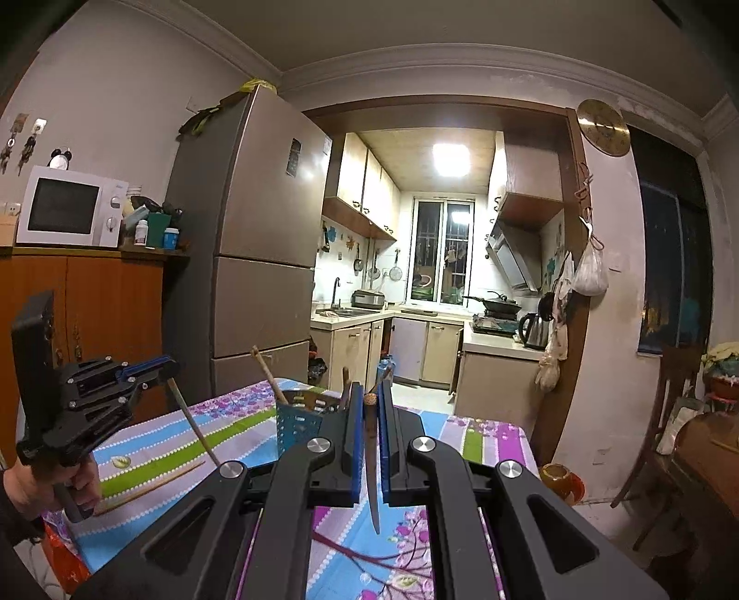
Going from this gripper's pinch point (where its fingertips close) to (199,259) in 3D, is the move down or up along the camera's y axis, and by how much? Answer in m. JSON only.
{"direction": "up", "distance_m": 0.232}

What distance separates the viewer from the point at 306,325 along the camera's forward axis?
131.0cm

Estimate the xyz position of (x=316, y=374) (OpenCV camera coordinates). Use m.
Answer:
(-0.320, 0.372, 1.714)

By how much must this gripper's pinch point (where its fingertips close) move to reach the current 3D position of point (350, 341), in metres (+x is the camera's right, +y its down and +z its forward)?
(-0.122, 0.153, 1.868)

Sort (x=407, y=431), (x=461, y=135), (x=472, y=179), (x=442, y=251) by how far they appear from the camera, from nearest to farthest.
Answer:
(x=407, y=431), (x=461, y=135), (x=472, y=179), (x=442, y=251)

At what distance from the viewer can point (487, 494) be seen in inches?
2.42

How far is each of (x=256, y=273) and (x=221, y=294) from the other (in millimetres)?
166

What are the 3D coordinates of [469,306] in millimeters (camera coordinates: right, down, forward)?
(1216, -91, 3254)

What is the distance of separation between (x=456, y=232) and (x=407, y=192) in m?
0.803

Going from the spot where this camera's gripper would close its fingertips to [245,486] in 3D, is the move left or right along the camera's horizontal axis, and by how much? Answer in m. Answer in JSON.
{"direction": "left", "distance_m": 0.034}

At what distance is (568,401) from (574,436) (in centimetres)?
20.2

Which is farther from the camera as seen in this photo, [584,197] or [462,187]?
[462,187]

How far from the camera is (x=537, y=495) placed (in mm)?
52

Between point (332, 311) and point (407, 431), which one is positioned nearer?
point (407, 431)

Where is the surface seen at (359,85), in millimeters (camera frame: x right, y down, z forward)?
(-51, -1374, 1303)

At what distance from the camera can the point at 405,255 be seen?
3421 millimetres

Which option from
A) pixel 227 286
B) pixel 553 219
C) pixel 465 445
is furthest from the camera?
pixel 553 219

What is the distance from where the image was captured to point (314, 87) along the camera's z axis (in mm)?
1410

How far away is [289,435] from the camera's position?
388 mm

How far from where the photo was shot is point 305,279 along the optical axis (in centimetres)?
125.8

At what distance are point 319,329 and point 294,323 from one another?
0.540 metres

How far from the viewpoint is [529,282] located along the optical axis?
183.5 cm

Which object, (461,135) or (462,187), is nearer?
(461,135)

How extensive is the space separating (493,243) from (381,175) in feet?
4.166

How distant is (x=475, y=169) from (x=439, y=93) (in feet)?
4.698

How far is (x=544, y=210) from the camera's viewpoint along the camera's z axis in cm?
144.8

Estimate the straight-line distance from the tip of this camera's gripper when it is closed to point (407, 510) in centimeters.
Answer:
33.1
